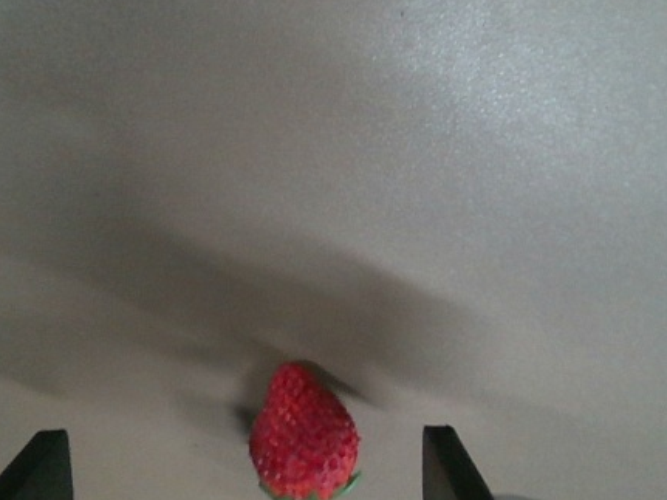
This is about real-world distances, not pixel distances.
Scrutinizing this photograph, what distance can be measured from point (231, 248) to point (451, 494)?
3.22 inches

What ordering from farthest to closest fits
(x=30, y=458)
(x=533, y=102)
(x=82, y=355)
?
(x=82, y=355), (x=533, y=102), (x=30, y=458)

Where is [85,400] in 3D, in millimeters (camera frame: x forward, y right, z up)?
(181, -76, -46)

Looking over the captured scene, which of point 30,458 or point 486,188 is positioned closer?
point 30,458

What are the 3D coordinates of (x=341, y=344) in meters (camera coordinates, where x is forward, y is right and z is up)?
(0.177, 0.002, -0.027)

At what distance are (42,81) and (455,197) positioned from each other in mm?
112

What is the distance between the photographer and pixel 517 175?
6.31 inches

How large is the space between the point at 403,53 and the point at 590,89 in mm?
48

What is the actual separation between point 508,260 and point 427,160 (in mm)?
37

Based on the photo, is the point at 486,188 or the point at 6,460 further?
the point at 6,460

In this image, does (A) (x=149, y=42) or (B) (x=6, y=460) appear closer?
(A) (x=149, y=42)

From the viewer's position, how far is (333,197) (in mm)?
160

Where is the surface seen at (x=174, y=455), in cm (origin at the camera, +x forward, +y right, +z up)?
(18.9, -5.1, -6.5)

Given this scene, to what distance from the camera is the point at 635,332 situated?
0.586 feet

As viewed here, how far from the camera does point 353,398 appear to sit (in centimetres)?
18.4

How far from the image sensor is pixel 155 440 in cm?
18.7

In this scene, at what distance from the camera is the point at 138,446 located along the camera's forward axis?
7.39 inches

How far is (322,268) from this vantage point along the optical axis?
6.61 inches

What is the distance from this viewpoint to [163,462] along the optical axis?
19.0cm

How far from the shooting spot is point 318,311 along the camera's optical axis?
0.173m

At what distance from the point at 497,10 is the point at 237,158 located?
7.4cm

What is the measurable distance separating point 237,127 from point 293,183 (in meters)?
0.021

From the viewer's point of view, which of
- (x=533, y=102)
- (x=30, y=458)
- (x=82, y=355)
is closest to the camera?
(x=30, y=458)
